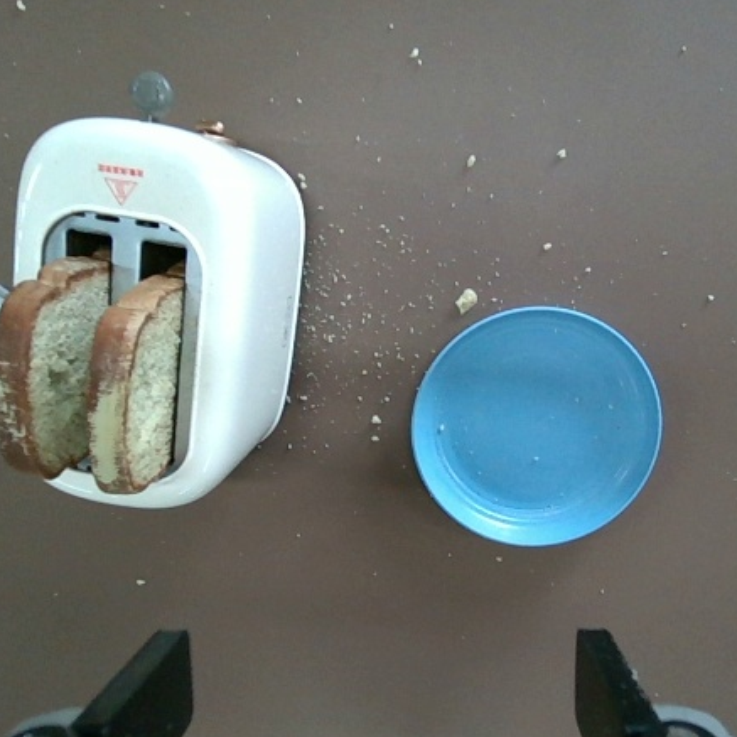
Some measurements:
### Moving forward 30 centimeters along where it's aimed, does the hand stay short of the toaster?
No

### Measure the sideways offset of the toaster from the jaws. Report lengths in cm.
13.4 centimeters left

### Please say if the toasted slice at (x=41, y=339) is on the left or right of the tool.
Left

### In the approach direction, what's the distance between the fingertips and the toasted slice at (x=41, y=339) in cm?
15.1 centimeters

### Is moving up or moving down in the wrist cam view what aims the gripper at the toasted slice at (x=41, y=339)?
Up

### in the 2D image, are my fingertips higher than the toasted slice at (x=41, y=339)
No

